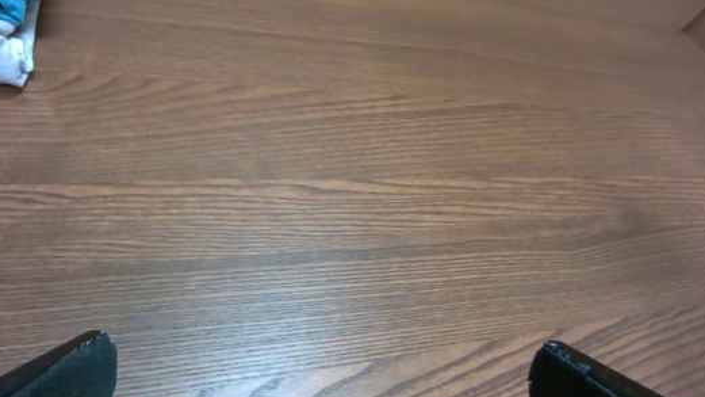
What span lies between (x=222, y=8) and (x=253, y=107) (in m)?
0.159

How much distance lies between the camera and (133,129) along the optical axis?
36.2 centimetres

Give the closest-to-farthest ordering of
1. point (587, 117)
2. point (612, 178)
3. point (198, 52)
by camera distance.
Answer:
point (198, 52) < point (612, 178) < point (587, 117)

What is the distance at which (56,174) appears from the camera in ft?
1.037

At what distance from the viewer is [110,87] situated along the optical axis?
37.9cm

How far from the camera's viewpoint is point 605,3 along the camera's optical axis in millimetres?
825

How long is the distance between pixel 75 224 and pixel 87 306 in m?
0.064

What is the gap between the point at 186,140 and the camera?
37.4cm

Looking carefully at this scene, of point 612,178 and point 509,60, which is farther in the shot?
point 509,60

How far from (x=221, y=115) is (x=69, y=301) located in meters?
0.204

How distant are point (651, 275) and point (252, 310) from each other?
0.415 meters

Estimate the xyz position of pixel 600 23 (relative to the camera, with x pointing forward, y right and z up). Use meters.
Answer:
(0.839, 0.458, 0.324)

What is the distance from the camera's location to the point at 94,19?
0.421 metres

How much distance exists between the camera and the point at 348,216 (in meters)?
0.386

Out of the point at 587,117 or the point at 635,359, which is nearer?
the point at 635,359

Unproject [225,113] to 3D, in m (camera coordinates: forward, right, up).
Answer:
(0.407, -0.120, 0.080)

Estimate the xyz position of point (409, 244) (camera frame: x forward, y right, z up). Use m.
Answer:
(0.390, 0.049, -0.040)

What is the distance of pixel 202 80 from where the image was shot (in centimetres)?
42.1

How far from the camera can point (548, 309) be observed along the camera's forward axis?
40.0 cm

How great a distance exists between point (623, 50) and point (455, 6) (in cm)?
33.8

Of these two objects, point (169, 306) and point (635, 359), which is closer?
point (169, 306)

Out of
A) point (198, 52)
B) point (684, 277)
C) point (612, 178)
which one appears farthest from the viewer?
point (612, 178)

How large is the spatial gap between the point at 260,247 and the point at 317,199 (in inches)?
2.80
